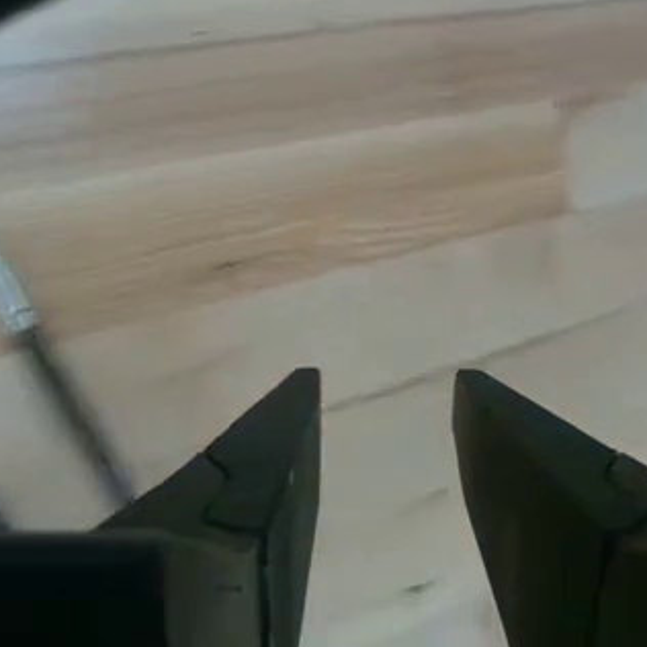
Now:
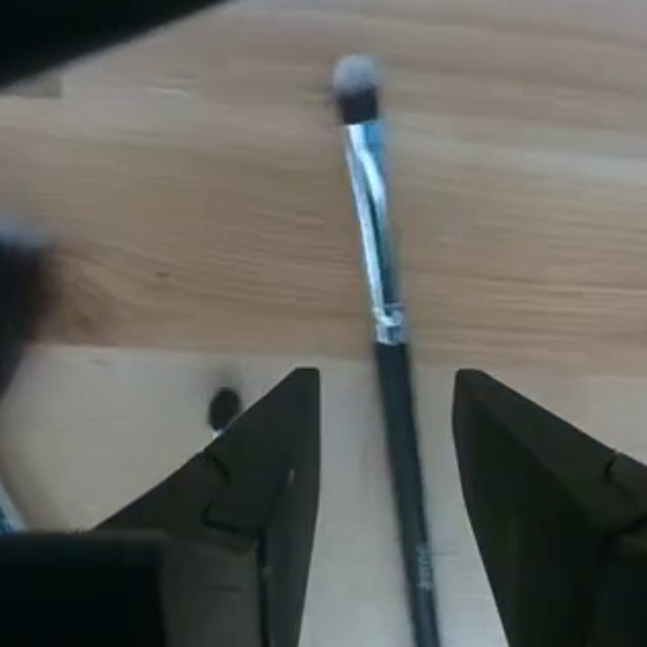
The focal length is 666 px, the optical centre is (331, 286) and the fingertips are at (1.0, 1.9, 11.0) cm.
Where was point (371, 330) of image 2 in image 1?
[6, 330]
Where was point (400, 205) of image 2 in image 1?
out of view
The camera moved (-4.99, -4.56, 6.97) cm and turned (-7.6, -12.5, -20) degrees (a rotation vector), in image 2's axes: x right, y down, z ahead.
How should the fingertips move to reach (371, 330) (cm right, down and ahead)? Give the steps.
Same point in image 1: (6, 330)
Lens distortion: small
Without the rotation = (6, 330) rotated by (7.6, 12.5, 20) degrees = (185, 161)
Parallax in x = 185 − 371 = -186 px
Pixels from centre = 185 − 331 = -146 px
Depth = (focal length × move right − pixels from centre × move ahead) / parallax = (666 × (-4.99) − (-146) × 6.97) / (-186) = (-3323.34 − (-1017.62)) / (-186) = -2305.72 / (-186) = 12.4 cm
Right of the camera = (x − centre x) × depth / focal length = (371 − 331) × 12.4 / 666 = 0.7 cm
Down from the camera = (y − centre y) × depth / focal length = (330 − 286) × 12.4 / 666 = 0.8 cm
Offset = (right, down, depth) − fingertips = (0.7, 0.8, 12.4) − (1.0, 1.9, 11.0) = (-0.3, -1.1, 1.4) cm
Would closing now pinch that exact spot? no
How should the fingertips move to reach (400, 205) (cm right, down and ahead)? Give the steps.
Same point in image 1: out of view, so can't triangulate
Depth ≈ 12.3 cm
Right of the camera = (x − centre x) × depth / focal length = (400 − 331) × 12.3 / 666 = 1.3 cm
Down from the camera = (y − centre y) × depth / focal length = (205 − 286) × 12.3 / 666 = -1.5 cm
Offset = (right, down, depth) − fingertips = (1.3, -1.5, 12.3) − (1.0, 1.9, 11.0) = (0.3, -3.4, 1.3) cm
Would closing now pinch that exact spot? no
